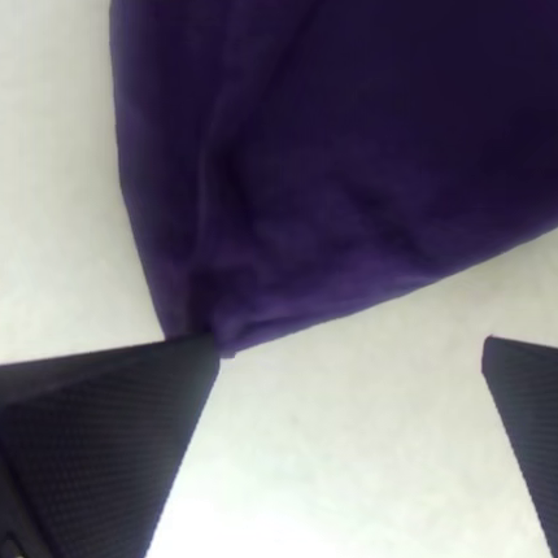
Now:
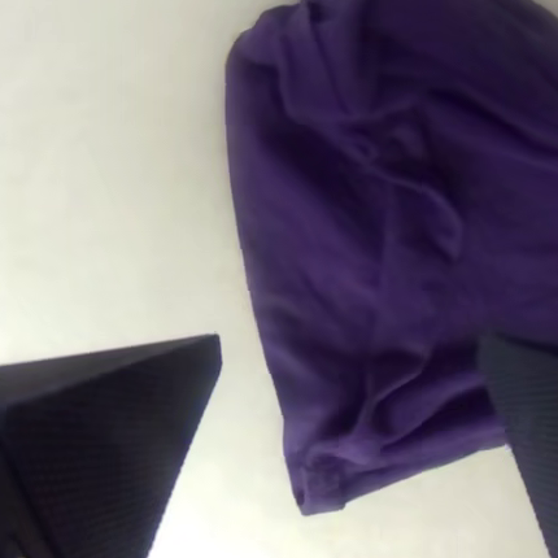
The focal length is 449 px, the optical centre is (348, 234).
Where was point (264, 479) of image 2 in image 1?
[449, 393]
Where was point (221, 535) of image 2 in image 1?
[410, 486]
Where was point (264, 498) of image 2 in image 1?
[454, 419]
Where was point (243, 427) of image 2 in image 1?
[411, 330]
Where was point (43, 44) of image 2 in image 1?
out of view
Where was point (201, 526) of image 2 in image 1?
[384, 482]
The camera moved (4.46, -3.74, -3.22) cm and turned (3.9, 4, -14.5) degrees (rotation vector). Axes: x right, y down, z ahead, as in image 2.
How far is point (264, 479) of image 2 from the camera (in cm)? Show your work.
Same point in image 1: (449, 393)
Lens distortion: too large to triangulate
Depth by eye ≈ 16.9 cm
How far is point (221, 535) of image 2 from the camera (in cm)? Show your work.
Same point in image 1: (410, 486)
Lens distortion: too large to triangulate
Depth by eye ≈ 15.9 cm
